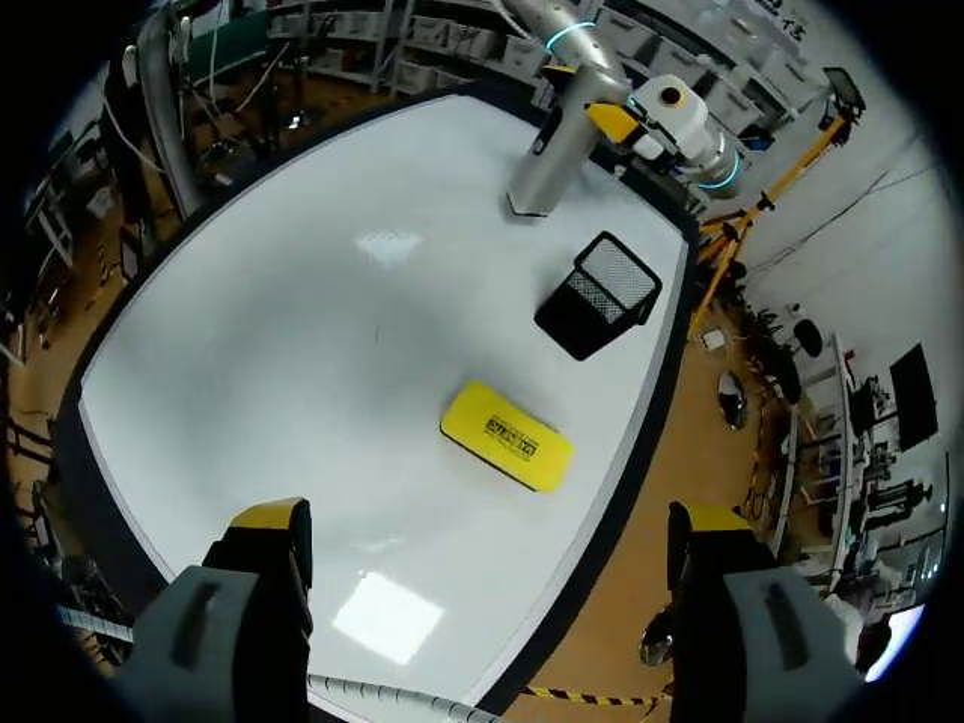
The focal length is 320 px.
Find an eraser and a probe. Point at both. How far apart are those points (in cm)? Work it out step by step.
Eraser: at (506, 434), depth ≈ 25.3 cm
Probe: at (543, 157), depth ≈ 25.0 cm
Offset across the image ≈ 25.5 cm
Depth offset = 25.3 − 25.0 = 0.3 cm
Distance = √(offset across the image² + depth offset²) = √(25.5² + 0.3²) = 25.5 cm
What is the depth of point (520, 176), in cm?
29.1
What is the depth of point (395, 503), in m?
0.232
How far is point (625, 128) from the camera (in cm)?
18.1
